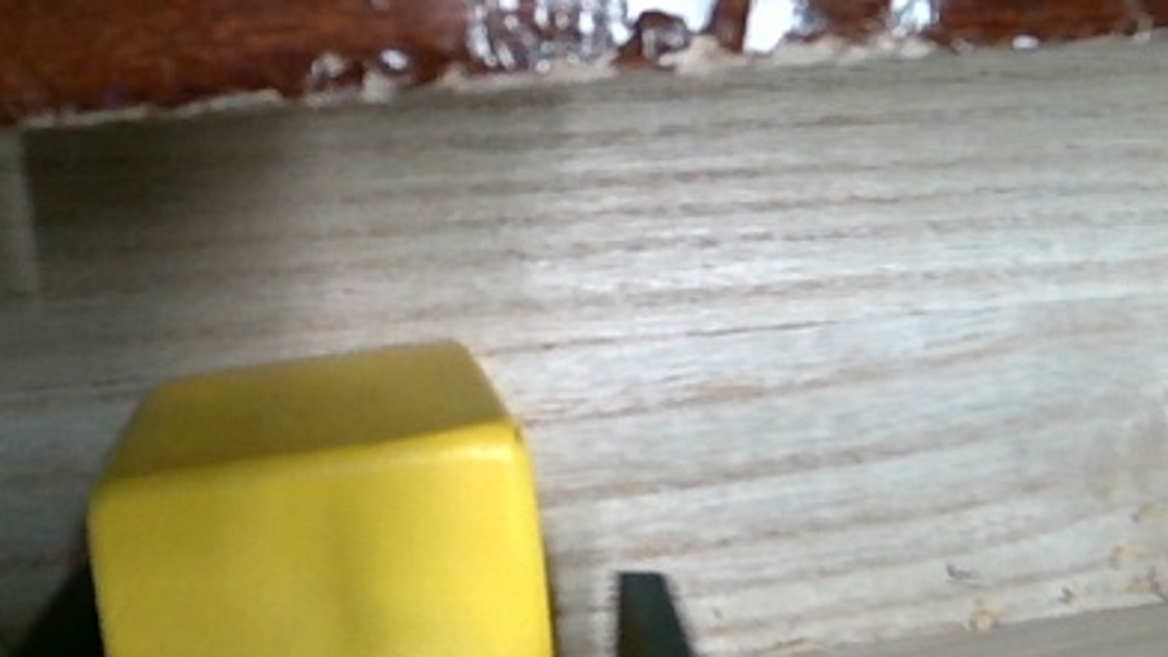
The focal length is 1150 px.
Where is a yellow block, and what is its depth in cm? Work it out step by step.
Position in the image: (319, 572)
Edges: (108, 649), (546, 583)
Apparent span = √((546 − 108)² + (649 − 583)²) = 443 px
Real span ≈ 4.9 cm
Distance = focal length × real span ÷ apparent span = 1150 × 4.9 ÷ 443 = 12.7 cm
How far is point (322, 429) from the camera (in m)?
0.14
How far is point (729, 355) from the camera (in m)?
0.18
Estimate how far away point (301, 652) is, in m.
0.13
